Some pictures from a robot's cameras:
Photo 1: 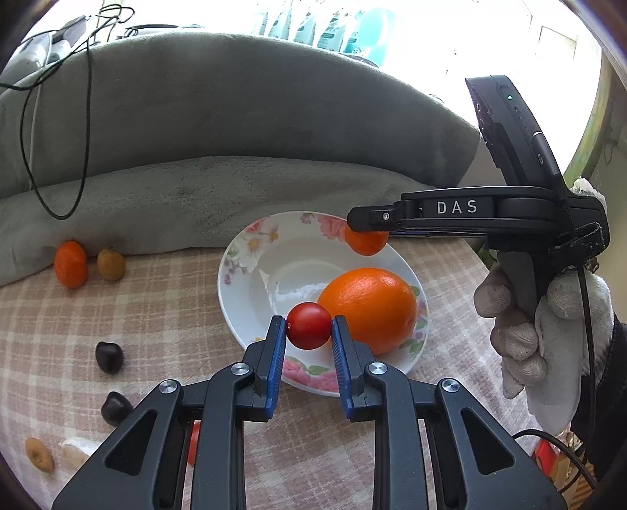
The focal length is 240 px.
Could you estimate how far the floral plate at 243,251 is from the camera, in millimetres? 194 mm
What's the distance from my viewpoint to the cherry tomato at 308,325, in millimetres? 117 mm
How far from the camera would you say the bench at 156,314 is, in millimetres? 162 mm
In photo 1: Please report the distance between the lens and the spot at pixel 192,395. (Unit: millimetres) 68 mm
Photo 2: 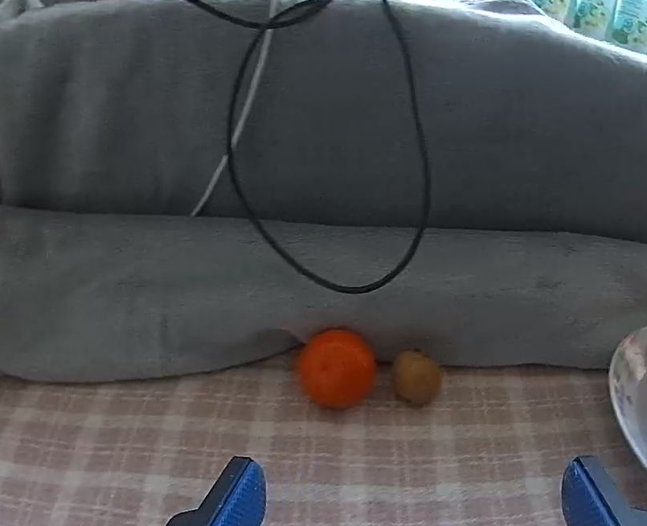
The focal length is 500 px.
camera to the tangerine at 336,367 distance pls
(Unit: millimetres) 250 mm
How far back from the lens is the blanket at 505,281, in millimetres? 272 mm
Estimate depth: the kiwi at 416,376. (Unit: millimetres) 260 mm
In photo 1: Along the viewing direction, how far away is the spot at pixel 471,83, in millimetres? 91 mm
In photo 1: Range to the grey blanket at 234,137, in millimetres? 203 mm
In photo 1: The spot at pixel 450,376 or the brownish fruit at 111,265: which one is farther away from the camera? The spot at pixel 450,376
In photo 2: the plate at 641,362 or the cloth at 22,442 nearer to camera The cloth
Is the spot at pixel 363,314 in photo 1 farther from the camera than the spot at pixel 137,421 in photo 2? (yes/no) No
